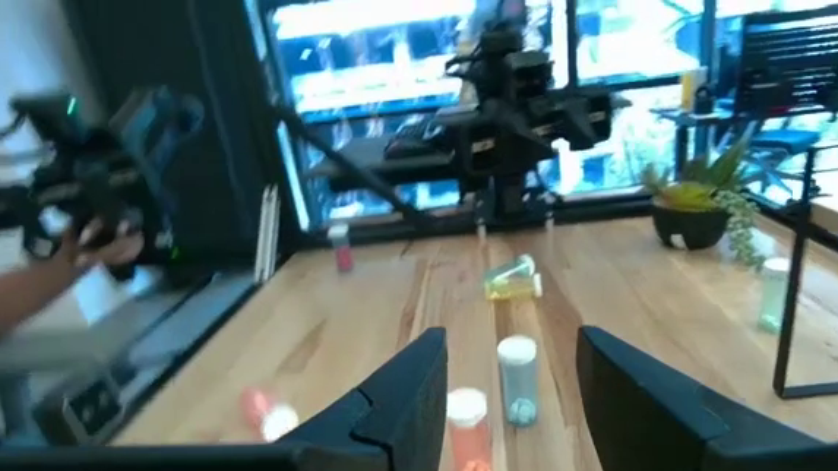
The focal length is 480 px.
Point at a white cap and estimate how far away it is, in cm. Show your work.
Pixel: (467, 402)
Edge pixels: (467, 388), (467, 427)
Span in pixels = 427 - 388 = 39 px
Physical span ~ 2.4 cm
Distance from the camera = focal length * physical span / span in pixels = 480 * 2.4 / 39 = 29.5 cm
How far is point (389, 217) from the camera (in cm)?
81.4
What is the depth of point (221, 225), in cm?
83.5
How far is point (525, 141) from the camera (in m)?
0.526
